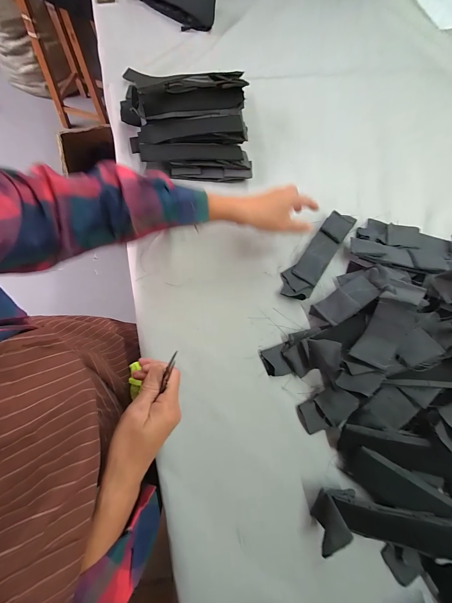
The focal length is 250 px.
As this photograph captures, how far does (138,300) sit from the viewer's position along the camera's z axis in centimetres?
39.0

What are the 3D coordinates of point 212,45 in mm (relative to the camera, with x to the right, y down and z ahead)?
(-35, -620, 549)

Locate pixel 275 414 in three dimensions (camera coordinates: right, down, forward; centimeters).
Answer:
(7.0, 16.0, 37.8)

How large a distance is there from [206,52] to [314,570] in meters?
0.946

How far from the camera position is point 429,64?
0.661 m

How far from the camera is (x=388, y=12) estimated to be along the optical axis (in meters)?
0.691

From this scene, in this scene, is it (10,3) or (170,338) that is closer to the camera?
(170,338)

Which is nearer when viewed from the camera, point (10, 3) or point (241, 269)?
point (241, 269)

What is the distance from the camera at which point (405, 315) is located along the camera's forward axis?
1.255 ft

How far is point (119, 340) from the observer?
1.408ft

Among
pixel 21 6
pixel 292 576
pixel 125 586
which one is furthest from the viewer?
pixel 21 6

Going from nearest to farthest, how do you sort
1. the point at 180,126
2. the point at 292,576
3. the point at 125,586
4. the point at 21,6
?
the point at 125,586 → the point at 292,576 → the point at 180,126 → the point at 21,6

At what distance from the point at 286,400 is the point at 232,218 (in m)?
0.275

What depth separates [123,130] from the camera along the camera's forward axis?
1.647 ft

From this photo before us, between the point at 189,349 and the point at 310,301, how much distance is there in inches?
8.50

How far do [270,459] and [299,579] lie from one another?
0.397 ft

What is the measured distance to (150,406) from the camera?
0.913 feet

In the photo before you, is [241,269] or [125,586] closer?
[125,586]

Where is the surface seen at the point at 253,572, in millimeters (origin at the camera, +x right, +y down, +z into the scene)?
(31, 319, 326)

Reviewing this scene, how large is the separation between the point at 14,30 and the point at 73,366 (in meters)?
1.746

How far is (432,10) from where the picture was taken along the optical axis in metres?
0.734

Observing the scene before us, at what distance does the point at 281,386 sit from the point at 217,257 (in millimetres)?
223

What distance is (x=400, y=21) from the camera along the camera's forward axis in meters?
0.701
